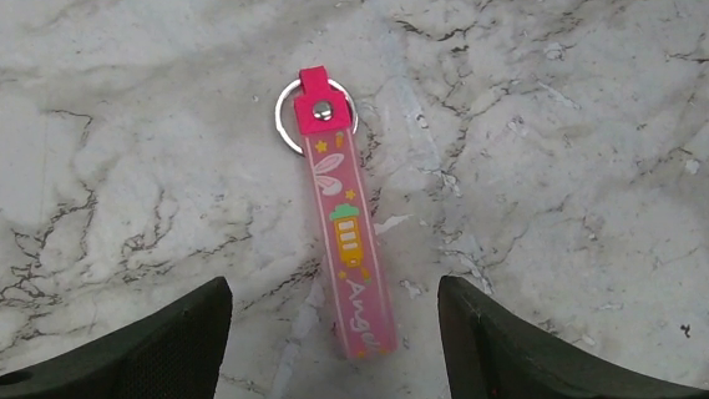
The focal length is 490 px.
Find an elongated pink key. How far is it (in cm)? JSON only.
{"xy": [366, 326], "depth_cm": 16.1}
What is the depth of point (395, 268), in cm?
18.2
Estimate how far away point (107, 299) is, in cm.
17.1
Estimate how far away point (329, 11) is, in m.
0.182
